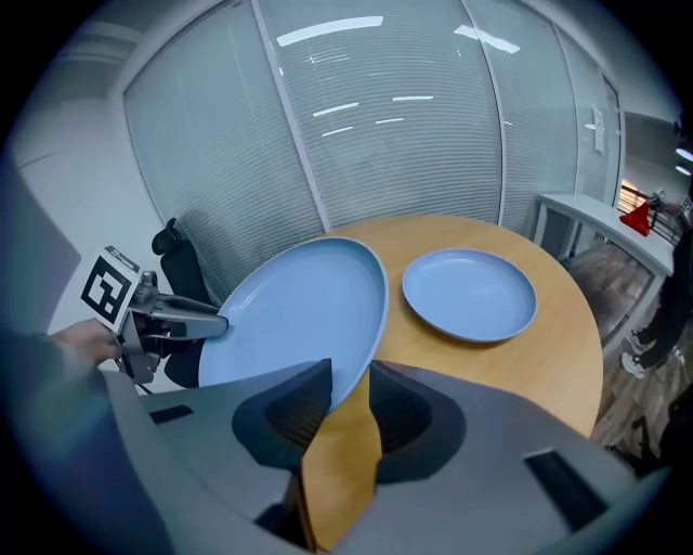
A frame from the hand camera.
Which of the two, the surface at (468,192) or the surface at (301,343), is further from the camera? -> The surface at (468,192).
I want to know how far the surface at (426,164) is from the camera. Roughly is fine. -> Roughly 708 mm.
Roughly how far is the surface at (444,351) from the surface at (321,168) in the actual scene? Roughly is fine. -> Roughly 870 mm.
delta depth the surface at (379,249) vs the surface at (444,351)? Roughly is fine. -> Roughly 317 mm.
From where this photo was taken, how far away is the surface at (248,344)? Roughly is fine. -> Roughly 159 mm.
